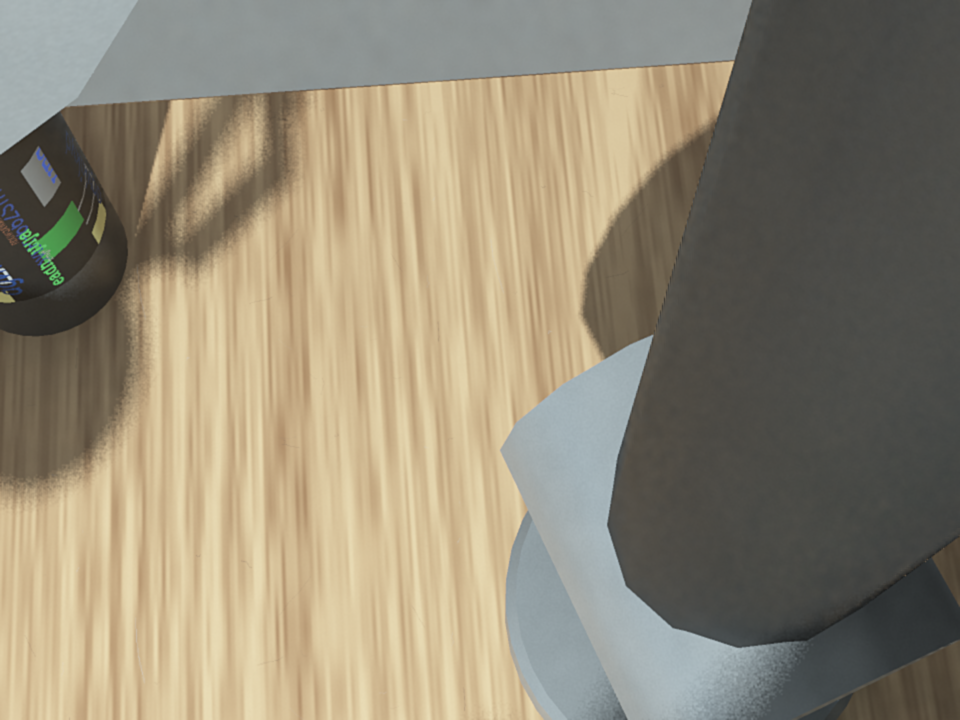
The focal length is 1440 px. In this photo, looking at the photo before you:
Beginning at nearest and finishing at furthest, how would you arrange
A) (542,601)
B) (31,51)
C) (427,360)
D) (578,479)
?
1. (31,51)
2. (578,479)
3. (542,601)
4. (427,360)

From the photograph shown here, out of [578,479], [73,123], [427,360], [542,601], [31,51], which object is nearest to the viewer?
[31,51]

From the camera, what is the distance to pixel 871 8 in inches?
5.88

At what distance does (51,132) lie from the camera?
0.535 metres

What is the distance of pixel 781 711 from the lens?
1.328ft

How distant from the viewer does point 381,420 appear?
62.0 cm

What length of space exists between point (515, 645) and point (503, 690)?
35 mm

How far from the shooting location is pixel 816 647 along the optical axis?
407 mm

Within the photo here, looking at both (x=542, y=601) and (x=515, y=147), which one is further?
(x=515, y=147)

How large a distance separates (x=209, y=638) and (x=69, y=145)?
0.205 meters

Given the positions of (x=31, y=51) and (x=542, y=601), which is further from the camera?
(x=542, y=601)

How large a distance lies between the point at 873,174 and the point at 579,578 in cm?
29.8

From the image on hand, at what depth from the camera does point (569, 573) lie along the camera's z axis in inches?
18.05

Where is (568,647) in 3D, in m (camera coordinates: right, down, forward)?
(0.034, 0.110, 0.552)

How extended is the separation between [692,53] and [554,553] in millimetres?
1033

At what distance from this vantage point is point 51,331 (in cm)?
63.1

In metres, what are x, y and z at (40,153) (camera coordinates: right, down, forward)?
(-0.161, -0.076, 0.528)

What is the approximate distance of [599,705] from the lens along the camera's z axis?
0.545 meters

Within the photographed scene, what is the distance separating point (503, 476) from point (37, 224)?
0.214 metres

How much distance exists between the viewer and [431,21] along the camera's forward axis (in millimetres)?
1429

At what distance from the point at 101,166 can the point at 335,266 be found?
4.73 inches

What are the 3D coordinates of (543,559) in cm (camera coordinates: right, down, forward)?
(2.5, 7.8, 56.4)

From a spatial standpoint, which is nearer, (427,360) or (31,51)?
(31,51)
